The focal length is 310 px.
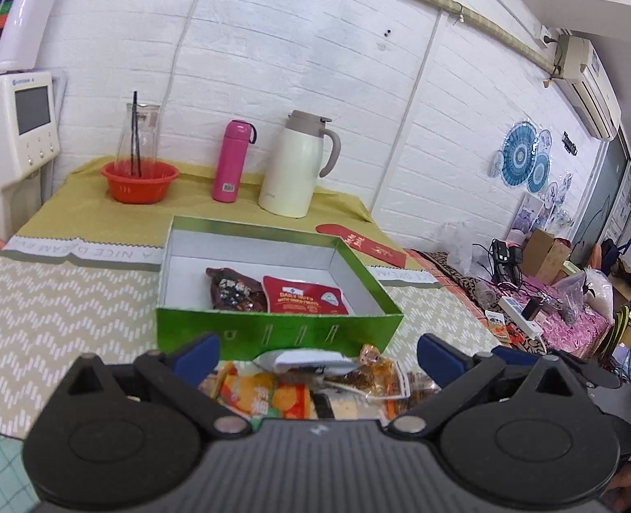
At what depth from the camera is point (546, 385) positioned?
0.070 meters

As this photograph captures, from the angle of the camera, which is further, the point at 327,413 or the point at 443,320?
the point at 443,320

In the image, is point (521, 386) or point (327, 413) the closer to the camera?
point (521, 386)

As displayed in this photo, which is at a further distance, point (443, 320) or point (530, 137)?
point (530, 137)

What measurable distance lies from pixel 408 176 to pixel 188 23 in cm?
80.0

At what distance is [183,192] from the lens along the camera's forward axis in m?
0.678

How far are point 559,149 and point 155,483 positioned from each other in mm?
1853

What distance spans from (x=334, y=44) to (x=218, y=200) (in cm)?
51.2

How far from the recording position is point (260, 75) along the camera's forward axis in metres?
0.655

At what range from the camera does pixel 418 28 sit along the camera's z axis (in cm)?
69.6

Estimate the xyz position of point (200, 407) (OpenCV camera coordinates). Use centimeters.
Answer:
(-2.8, 3.6, 6.4)

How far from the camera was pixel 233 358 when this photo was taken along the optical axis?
302 millimetres

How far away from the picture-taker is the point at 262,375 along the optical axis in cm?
27.5

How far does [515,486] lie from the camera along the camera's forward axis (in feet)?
0.109

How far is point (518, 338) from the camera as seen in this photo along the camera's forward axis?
680mm

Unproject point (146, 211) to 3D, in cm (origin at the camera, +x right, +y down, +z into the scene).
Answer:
(-33.7, -9.0, 53.8)

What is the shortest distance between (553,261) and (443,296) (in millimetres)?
1192

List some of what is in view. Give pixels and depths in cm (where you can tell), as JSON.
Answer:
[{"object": "cream jug", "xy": [299, 164], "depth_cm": 69.7}, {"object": "red envelope", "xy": [361, 244]}, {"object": "orange bowl", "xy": [140, 181], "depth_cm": 51.2}, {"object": "chevron cloth", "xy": [66, 308], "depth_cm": 26.6}, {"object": "red nut pouch", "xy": [306, 296], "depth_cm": 42.0}, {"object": "dark brown foil bag", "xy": [234, 290], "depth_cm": 37.8}]
